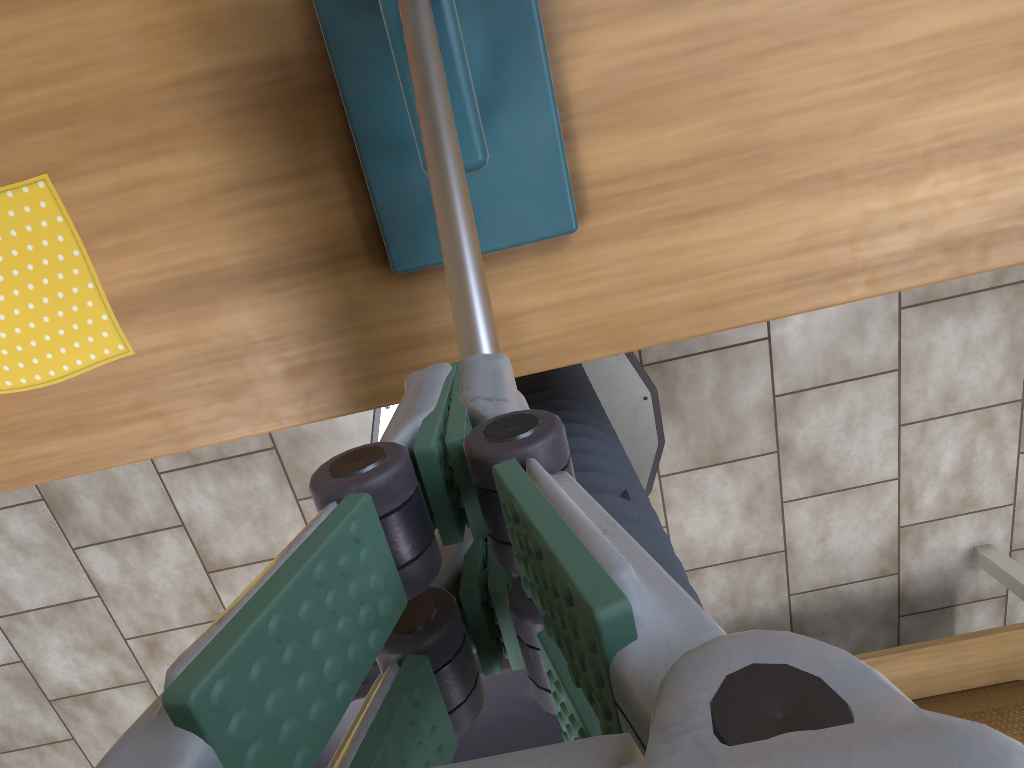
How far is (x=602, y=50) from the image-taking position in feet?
1.439

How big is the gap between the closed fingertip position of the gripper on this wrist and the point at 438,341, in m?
0.394

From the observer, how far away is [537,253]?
0.488 meters

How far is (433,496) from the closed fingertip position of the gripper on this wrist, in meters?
0.034

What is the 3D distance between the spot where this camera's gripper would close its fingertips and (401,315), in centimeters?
39.6

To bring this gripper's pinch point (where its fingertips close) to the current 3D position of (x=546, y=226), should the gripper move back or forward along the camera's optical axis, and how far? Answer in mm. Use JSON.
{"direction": "forward", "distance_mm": 330}

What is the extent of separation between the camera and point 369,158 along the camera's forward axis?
0.437 metres

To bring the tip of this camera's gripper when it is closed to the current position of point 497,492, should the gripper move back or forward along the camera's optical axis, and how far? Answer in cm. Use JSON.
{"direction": "back", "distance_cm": 4.5}

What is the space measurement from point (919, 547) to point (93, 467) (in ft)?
6.099

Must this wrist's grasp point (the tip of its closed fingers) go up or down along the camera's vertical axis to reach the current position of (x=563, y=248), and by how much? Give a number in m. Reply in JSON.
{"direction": "up", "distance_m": 0.140}

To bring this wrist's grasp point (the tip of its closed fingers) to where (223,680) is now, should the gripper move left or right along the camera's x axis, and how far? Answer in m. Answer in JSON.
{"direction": "left", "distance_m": 0.020}

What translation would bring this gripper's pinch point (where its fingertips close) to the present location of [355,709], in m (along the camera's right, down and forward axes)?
(-0.087, 0.174, 0.211)

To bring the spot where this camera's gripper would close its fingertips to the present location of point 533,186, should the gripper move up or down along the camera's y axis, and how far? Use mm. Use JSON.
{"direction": "up", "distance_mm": 180}

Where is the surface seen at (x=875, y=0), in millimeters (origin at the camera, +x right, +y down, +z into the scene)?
(281, -296, 433)

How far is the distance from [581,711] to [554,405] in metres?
0.648

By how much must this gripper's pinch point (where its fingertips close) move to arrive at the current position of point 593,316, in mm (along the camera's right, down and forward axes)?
(81, -84, 381)

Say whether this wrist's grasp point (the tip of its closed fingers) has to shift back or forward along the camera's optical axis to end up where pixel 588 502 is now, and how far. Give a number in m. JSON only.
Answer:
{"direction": "back", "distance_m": 0.055}

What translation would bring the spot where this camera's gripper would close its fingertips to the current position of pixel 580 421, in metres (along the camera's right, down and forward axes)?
(0.090, 0.023, 0.553)

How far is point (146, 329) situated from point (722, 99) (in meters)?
0.531

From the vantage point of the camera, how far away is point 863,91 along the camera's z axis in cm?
45.3
